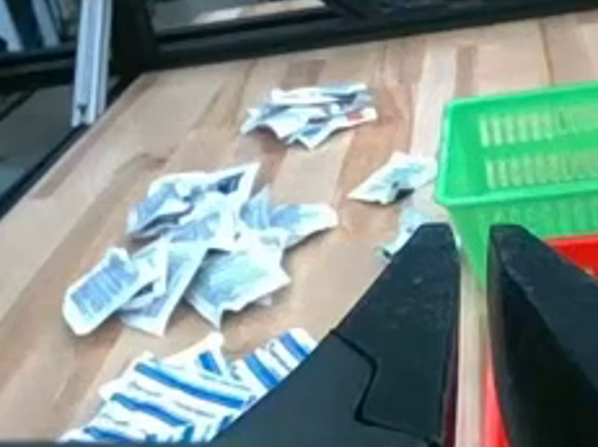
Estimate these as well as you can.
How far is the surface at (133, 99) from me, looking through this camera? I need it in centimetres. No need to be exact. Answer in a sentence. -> The surface at (133, 99) lies at roughly 75 cm from the camera.
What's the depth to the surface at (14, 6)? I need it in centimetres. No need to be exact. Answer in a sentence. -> From where the picture was taken, the surface at (14, 6) is about 209 cm away.
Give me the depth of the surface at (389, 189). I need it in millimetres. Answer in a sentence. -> The depth of the surface at (389, 189) is 492 mm.
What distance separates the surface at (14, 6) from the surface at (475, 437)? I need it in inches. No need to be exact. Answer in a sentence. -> The surface at (475, 437) lies at a distance from the surface at (14, 6) of about 80 in.
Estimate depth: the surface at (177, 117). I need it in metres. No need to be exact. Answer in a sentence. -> Relative to the camera, the surface at (177, 117) sits at a depth of 0.68 m.
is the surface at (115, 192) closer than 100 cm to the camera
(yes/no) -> yes
